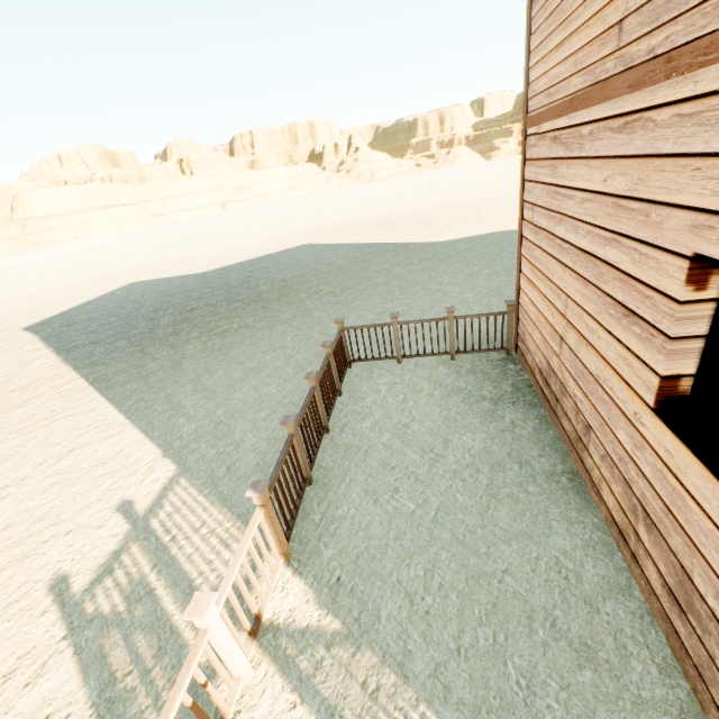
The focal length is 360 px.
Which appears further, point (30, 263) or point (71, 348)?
point (30, 263)

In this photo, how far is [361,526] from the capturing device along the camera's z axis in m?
3.92

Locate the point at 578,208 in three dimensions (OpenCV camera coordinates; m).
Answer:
(2.16, -1.49, 3.55)

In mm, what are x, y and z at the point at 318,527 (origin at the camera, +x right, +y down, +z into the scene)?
(-455, 1865, 3992)

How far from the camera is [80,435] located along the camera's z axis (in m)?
6.56

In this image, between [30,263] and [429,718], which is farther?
[30,263]

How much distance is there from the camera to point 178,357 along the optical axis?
912cm

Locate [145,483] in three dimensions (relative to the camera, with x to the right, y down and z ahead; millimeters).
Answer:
(-3039, 1763, 5105)

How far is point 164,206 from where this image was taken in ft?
257

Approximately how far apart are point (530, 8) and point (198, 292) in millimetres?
14214

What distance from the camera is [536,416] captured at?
5.02 meters

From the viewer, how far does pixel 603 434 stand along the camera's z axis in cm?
338

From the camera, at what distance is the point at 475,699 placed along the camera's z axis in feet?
8.30

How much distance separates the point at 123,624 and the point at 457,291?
9453 millimetres

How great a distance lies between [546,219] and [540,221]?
0.74 feet

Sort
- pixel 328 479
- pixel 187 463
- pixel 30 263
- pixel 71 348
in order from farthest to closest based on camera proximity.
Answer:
pixel 30 263 → pixel 71 348 → pixel 187 463 → pixel 328 479

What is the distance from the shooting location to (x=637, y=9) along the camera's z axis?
2402 mm

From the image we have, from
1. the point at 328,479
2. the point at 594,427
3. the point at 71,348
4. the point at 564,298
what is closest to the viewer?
the point at 594,427

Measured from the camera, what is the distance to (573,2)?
3.30 meters

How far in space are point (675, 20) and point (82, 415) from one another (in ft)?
31.3

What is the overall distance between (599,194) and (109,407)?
8.68 metres

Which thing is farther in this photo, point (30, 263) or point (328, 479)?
point (30, 263)

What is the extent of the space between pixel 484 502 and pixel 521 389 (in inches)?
91.9
